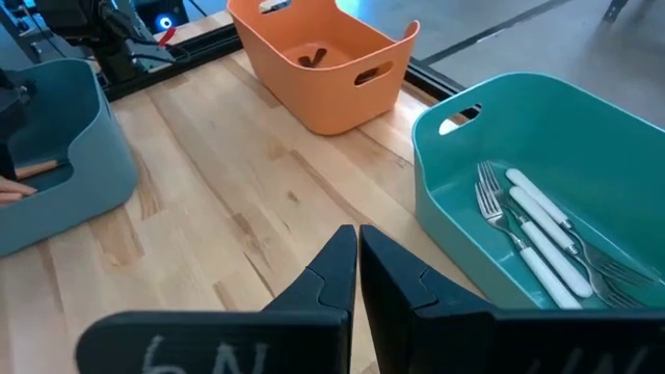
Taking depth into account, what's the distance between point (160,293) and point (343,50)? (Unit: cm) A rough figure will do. 48 centimetres
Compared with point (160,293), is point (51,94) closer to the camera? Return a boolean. false
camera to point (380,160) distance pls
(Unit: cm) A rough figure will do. 44 centimetres
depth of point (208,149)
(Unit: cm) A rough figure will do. 48 centimetres
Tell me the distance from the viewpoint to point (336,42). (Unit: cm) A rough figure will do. 61 centimetres
